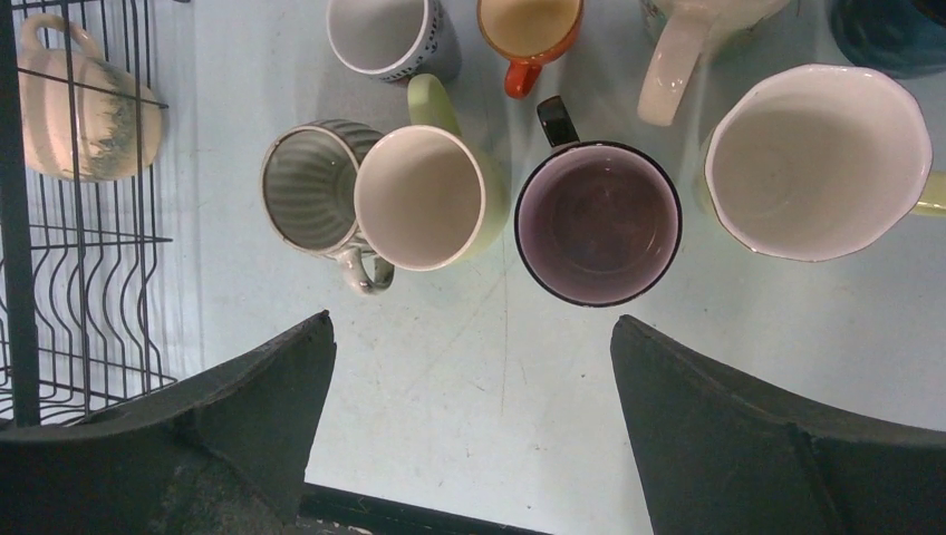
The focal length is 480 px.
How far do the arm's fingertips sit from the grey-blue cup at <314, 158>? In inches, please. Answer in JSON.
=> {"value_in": 10.4}
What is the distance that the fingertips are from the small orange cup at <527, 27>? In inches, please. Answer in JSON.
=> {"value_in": 8.7}
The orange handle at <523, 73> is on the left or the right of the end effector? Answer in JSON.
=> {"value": "right"}
